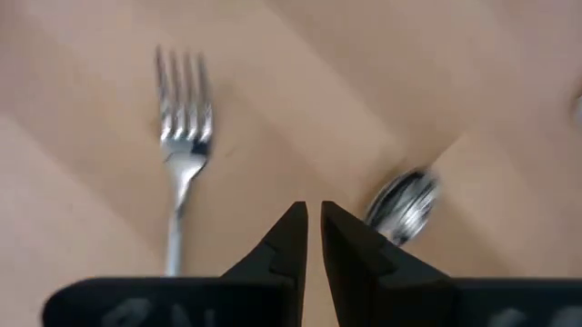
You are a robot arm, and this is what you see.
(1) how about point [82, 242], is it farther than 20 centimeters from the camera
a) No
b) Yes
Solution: a)
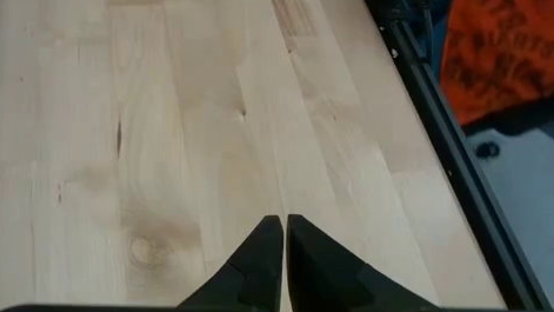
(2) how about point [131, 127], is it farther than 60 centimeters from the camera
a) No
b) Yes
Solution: a)
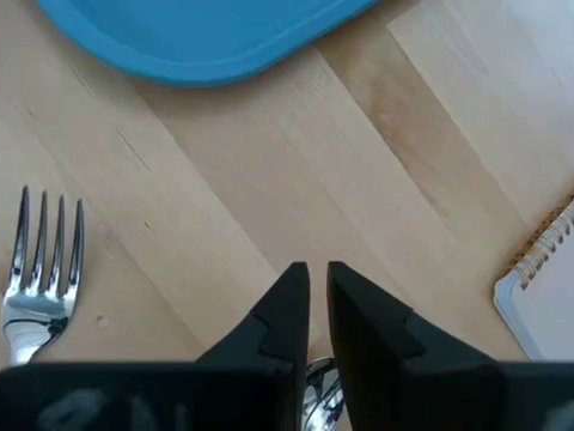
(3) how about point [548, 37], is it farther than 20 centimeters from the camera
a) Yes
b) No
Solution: a)
